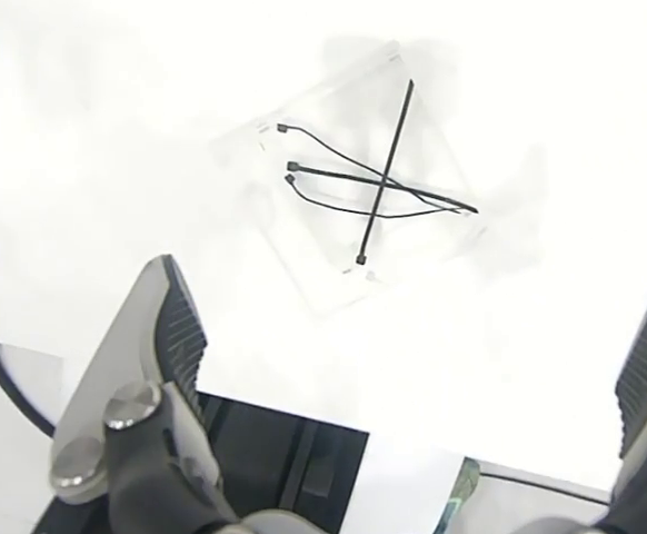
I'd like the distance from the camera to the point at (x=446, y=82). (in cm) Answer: 22.0 cm, roughly.
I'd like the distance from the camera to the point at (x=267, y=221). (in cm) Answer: 27.1 cm, roughly.
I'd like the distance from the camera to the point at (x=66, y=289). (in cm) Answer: 31.9 cm, roughly.
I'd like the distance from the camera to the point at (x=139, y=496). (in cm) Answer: 7.8 cm, roughly.
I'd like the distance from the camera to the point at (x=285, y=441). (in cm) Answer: 73.7 cm, roughly.
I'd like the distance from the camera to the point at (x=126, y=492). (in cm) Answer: 7.9 cm, roughly.
